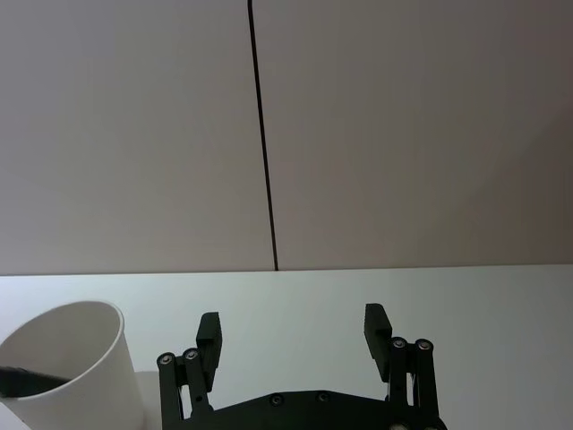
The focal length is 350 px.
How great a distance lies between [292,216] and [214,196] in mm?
100

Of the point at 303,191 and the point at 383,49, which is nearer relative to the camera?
the point at 383,49

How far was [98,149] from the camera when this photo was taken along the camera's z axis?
418 millimetres

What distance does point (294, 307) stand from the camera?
431mm

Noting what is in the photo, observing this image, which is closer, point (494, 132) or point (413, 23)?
point (413, 23)

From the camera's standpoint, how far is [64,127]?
40.7cm

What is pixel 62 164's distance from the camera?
431 mm

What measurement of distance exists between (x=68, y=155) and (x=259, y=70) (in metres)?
0.255

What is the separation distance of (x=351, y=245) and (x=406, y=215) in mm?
80

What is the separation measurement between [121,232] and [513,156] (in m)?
0.492

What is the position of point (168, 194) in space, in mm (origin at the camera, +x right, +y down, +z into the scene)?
(-146, -26, 443)

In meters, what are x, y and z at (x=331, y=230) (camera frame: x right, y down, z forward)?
(0.060, 0.020, 0.454)

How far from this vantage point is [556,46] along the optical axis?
0.334 m

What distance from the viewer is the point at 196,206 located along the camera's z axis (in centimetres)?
44.9

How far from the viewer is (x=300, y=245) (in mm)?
469

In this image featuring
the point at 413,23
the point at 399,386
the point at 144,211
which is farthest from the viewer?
the point at 144,211

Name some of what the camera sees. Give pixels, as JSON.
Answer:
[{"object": "cup", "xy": [72, 376]}]

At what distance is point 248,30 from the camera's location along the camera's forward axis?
346 millimetres
